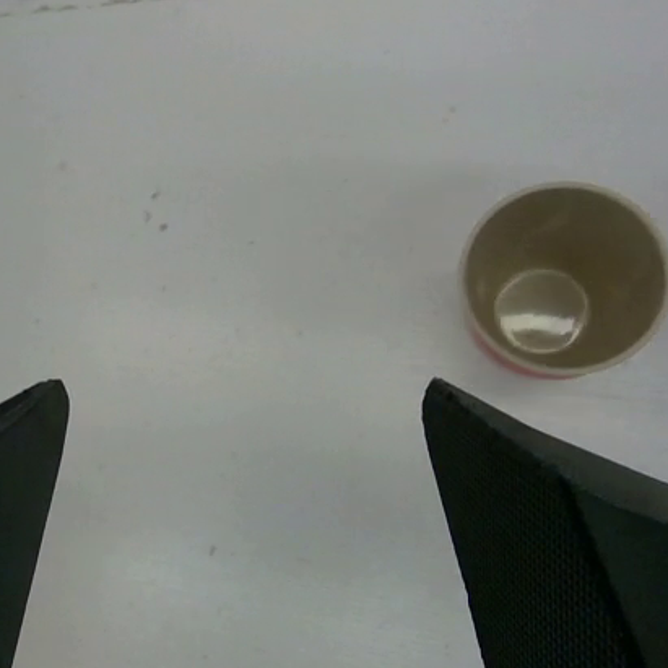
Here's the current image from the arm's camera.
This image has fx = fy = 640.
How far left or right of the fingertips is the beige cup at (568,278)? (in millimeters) Right: 192mm
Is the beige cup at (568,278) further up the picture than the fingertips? Yes
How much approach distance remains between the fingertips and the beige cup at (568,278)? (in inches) Approximately 6.8in
